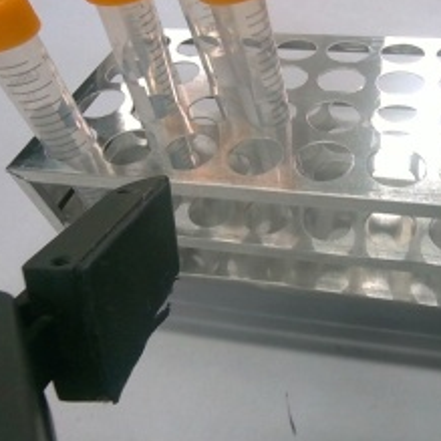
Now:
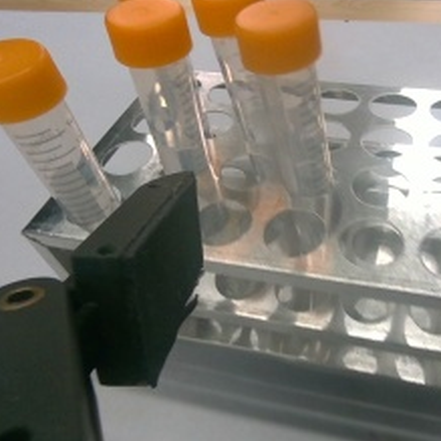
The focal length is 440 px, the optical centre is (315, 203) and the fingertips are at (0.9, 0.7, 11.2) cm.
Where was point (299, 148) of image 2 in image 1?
[259, 88]
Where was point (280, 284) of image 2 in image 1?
[248, 203]
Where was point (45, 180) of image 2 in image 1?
[25, 113]
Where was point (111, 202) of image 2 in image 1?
[88, 139]
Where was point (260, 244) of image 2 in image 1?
[225, 167]
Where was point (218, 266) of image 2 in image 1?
[187, 188]
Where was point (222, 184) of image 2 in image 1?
[190, 119]
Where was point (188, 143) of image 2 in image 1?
[159, 90]
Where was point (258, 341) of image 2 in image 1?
[236, 270]
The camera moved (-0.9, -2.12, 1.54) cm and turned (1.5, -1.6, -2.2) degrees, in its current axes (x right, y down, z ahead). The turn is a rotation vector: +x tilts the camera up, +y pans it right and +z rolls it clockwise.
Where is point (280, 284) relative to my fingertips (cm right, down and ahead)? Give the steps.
Match in image 1: (248, 203)
Lens distortion: small
With the camera's turn undone = (248, 203) rotated by (-1.5, 1.6, 2.2) degrees = (260, 212)
Shift in y = 212 − 284 = -72 px
Pixels from centre = 212 − 203 = 9 px
Depth = (focal length × move down − pixels from centre × move ahead) / shift = (440 × (-2.12) − 9 × 1.54) / (-72) = (-932.8 − 13.86) / (-72) = -946.66 / (-72) = 13.1 cm
Right of the camera = (x − centre x) × depth / focal length = (280 − 315) × 13.1 / 440 = -1.0 cm
Down from the camera = (y − centre y) × depth / focal length = (284 − 203) × 13.1 / 440 = 2.4 cm
From the fingertips = (right, down, depth) − fingertips = (-1.0, 2.4, 13.1) − (0.9, 0.7, 11.2) = (-1.9, 1.7, 1.9) cm
Would the fingertips close on that exact spot? no
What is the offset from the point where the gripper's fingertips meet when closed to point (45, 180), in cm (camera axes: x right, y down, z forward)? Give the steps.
Match in image 1: (25, 113)
Lens distortion: small
With the camera's turn undone = (25, 113) rotated by (-1.5, 1.6, 2.2) degrees = (47, 116)
Shift in y = 116 − 180 = -64 px
Pixels from centre = 116 − 203 = -87 px
Depth = (focal length × move down − pixels from centre × move ahead) / shift = (440 × (-2.12) − (-87) × 1.54) / (-64) = (-932.8 − (-133.98)) / (-64) = -798.82 / (-64) = 12.5 cm
Right of the camera = (x − centre x) × depth / focal length = (45 − 315) × 12.5 / 440 = -7.7 cm
Down from the camera = (y − centre y) × depth / focal length = (180 − 203) × 12.5 / 440 = -0.7 cm
From the fingertips = (right, down, depth) − fingertips = (-7.7, -0.7, 12.5) − (0.9, 0.7, 11.2) = (-8.6, -1.4, 1.3) cm
Would the fingertips close on that exact spot? no
